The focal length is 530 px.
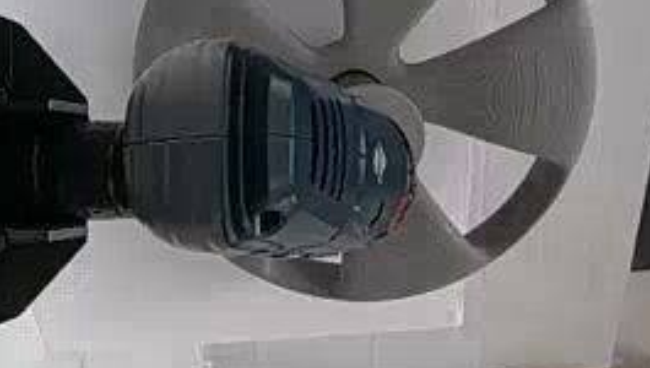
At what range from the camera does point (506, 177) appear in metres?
1.090

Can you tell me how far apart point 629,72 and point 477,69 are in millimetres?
882

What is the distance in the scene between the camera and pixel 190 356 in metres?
1.077

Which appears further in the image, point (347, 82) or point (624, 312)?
point (624, 312)

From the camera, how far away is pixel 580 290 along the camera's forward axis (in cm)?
121.7

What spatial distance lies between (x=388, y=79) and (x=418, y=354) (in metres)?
1.026

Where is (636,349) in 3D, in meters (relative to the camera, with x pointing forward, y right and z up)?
(1.429, 0.810, -0.431)

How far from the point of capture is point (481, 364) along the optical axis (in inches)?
50.07

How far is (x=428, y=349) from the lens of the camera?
1.240m

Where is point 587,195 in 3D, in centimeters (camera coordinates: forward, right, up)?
(112.7, 54.4, -2.2)

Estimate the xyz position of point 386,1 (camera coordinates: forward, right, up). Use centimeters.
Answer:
(30.9, 3.6, 10.7)

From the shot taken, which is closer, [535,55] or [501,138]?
[535,55]

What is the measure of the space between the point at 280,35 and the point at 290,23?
80mm

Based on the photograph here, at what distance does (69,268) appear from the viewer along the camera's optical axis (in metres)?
0.461

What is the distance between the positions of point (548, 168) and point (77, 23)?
35.0 centimetres

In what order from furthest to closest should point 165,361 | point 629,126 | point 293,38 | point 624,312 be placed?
point 624,312 > point 629,126 > point 165,361 > point 293,38

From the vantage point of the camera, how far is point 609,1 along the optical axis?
0.982 m

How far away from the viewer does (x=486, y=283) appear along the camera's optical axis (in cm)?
118.4

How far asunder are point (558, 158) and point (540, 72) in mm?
57

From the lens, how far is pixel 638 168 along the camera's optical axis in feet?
3.666

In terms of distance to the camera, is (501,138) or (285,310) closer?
(501,138)

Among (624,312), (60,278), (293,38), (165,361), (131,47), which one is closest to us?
(293,38)

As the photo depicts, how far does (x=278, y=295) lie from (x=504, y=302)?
866mm
